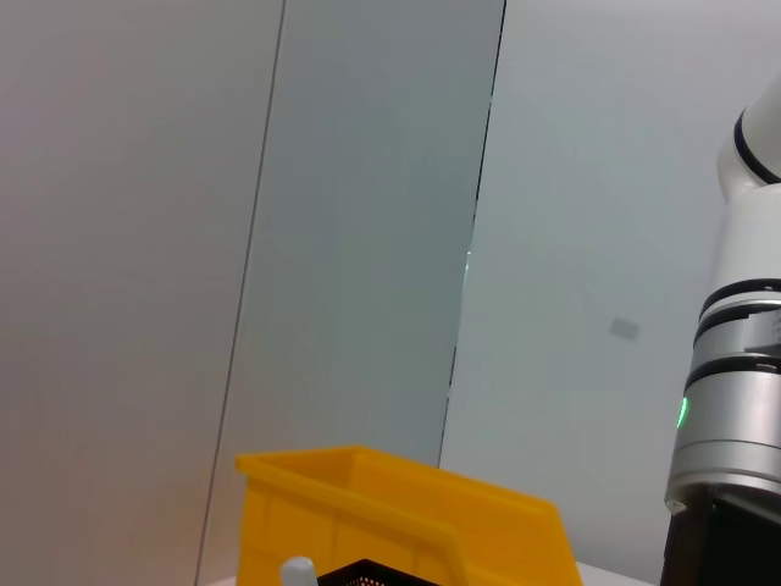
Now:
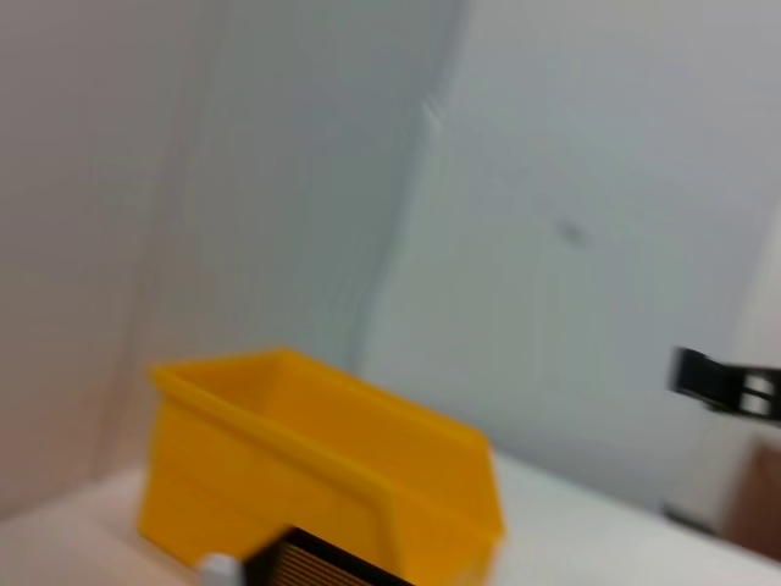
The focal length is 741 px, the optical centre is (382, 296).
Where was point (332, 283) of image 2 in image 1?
[366, 364]
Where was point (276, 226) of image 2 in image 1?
[306, 309]
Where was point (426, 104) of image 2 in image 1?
[437, 195]
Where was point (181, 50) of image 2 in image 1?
[208, 158]
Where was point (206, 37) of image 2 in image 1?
[229, 146]
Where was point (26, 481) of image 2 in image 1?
[92, 552]
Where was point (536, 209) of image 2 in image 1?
[555, 281]
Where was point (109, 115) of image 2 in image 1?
[150, 214]
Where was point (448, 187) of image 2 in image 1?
[470, 271]
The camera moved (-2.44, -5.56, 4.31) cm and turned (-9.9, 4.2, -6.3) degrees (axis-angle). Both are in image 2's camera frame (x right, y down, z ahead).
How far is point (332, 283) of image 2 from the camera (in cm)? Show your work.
Same point in image 1: (366, 364)
Lens distortion: small
Without the rotation = (366, 364) rotated by (9.9, -4.2, 6.3) degrees = (311, 231)
Parallax in y = 231 − 283 = -52 px
Pixels from centre = 231 − 296 = -65 px
Depth = (focal length × move down − pixels from centre × move ahead) / parallax = (741 × (-5.56) − (-65) × 4.31) / (-52) = (-4119.96 − (-280.15)) / (-52) = -3839.81 / (-52) = 73.8 cm
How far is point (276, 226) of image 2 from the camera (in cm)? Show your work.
Same point in image 1: (306, 309)
Lens distortion: small
Without the rotation = (306, 309) rotated by (9.9, -4.2, 6.3) degrees = (255, 168)
Parallax in y = 168 − 226 = -58 px
Pixels from centre = 168 − 296 = -128 px
Depth = (focal length × move down − pixels from centre × move ahead) / parallax = (741 × (-5.56) − (-128) × 4.31) / (-58) = (-4119.96 − (-551.68)) / (-58) = -3568.28 / (-58) = 61.5 cm
